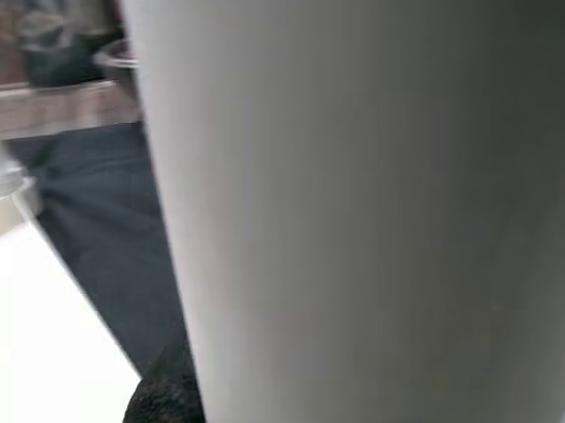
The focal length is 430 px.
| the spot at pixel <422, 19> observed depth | 3.8 centimeters |
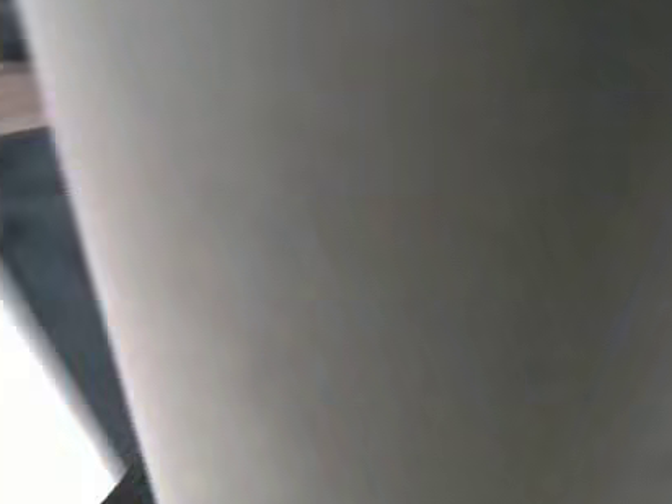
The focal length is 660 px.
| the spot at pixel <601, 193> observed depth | 4.4 centimeters |
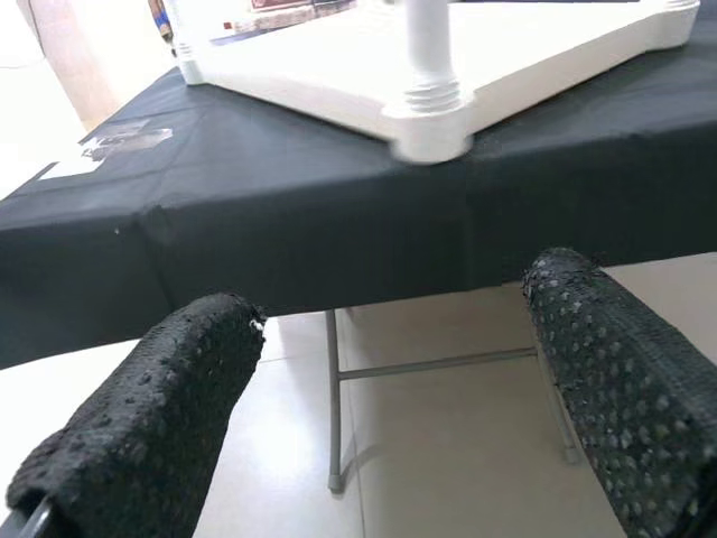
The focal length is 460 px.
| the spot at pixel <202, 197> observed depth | 28.6 centimeters |
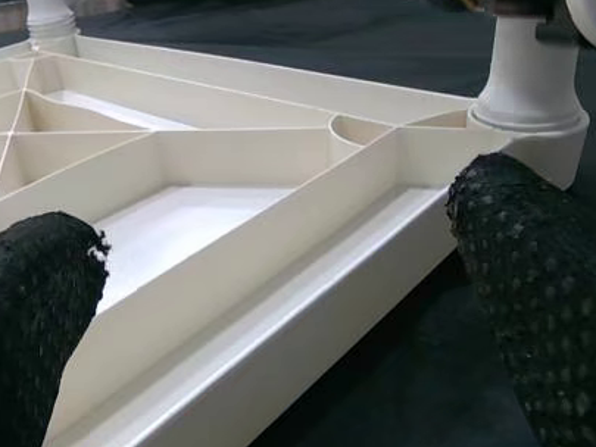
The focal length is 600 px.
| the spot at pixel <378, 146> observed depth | 26.1 centimeters |
